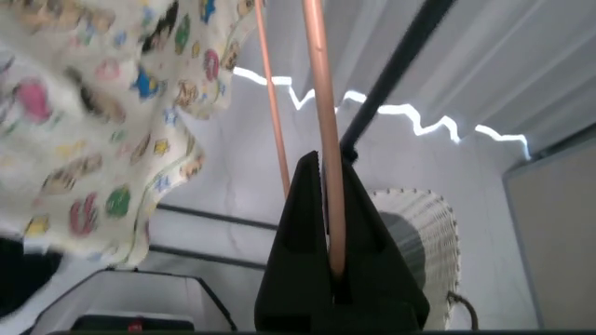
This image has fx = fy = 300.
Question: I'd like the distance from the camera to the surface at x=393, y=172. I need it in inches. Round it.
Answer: Roughly 54 inches.

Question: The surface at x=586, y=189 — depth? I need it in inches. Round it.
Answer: Looks like 43 inches.

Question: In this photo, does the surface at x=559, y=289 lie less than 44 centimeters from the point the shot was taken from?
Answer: no

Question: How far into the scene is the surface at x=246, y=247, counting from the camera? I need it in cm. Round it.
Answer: About 109 centimeters from the camera.

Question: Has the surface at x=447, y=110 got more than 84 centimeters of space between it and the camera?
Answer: yes

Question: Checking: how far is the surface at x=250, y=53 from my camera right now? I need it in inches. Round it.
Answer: 49 inches from the camera.

